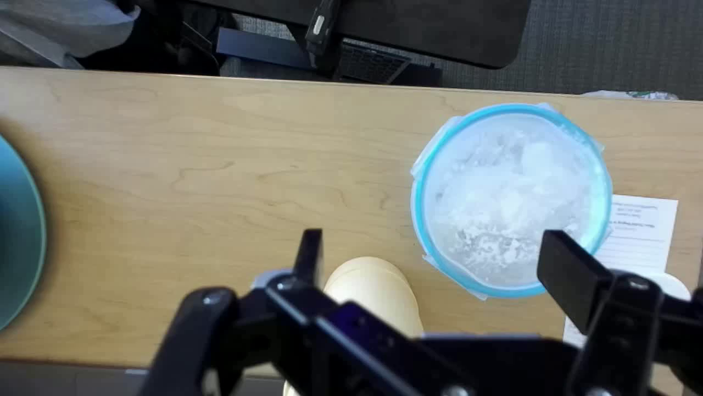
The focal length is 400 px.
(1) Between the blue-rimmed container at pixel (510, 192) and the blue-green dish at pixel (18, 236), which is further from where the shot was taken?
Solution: The blue-green dish lies farther out.
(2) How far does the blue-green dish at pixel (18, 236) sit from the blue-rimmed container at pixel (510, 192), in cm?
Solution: Just about 49.1 cm.
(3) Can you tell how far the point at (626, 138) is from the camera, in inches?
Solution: About 15.9 in.
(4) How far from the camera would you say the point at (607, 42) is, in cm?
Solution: I'd estimate 120.2 cm.
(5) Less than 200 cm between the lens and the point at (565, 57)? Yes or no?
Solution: yes
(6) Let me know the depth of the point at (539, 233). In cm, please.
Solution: I'd say 34.5 cm.
